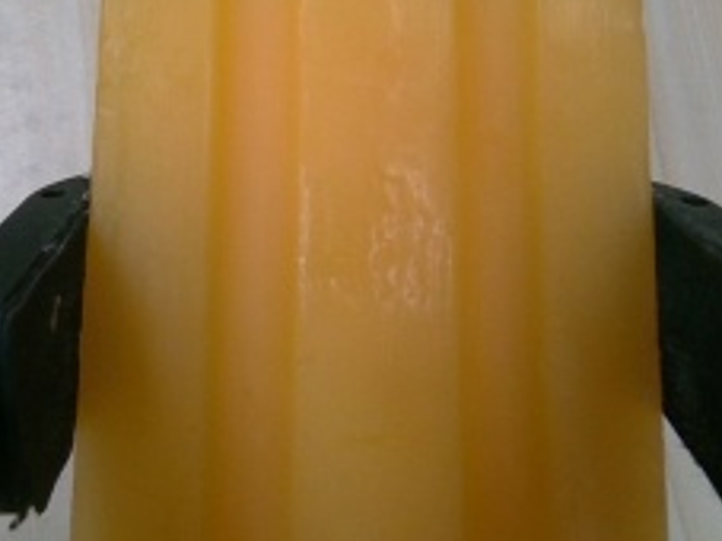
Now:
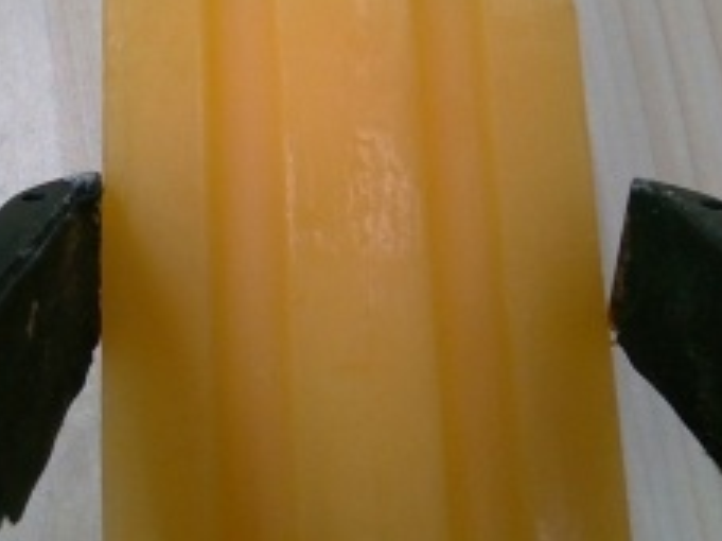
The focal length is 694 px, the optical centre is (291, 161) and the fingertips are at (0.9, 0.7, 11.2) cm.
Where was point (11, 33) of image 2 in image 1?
[49, 33]
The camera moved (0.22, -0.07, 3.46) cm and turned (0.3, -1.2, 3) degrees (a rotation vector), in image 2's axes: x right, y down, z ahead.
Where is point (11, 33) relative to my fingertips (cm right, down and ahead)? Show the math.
Same point in image 1: (49, 33)
Lens distortion: small
Without the rotation = (49, 33) rotated by (-0.3, 1.2, -3) degrees = (59, 50)
Shift in x = 59 − 11 = 48 px
Pixels from centre = 59 − 291 = -232 px
Depth = (focal length × move right − pixels from centre × move ahead) ÷ shift = (694 × 0.22 − (-232) × 3.46) ÷ 48 = (152.68 − (-802.72)) ÷ 48 = 955.4 ÷ 48 = 19.9 cm
Right of the camera = (x − centre x) × depth ÷ focal length = (11 − 291) × 19.9 ÷ 694 = -8.0 cm
Down from the camera = (y − centre y) × depth ÷ focal length = (33 − 161) × 19.9 ÷ 694 = -3.7 cm
From the fingertips = (right, down, depth) − fingertips = (-8.0, -3.7, 19.9) − (0.9, 0.7, 11.2) = (-8.9, -4.4, 8.7) cm
Between the fingers? no
